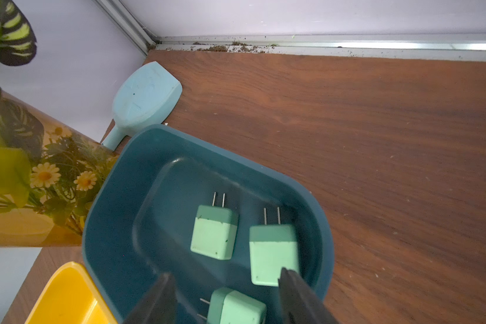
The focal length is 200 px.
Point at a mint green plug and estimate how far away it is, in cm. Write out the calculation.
Position in the image: (273, 242)
Edge pixels: (249, 248), (298, 246)
Span in the image = sqrt((298 - 249)^2 + (248 - 246)^2) = 49 px
Real span: about 4.2 cm
Distance from the camera = focal length * real span / span in the image = 200 * 4.2 / 49 = 17.1 cm
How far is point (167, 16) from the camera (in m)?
0.357
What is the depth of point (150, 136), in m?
0.237
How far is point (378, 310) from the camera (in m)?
0.149
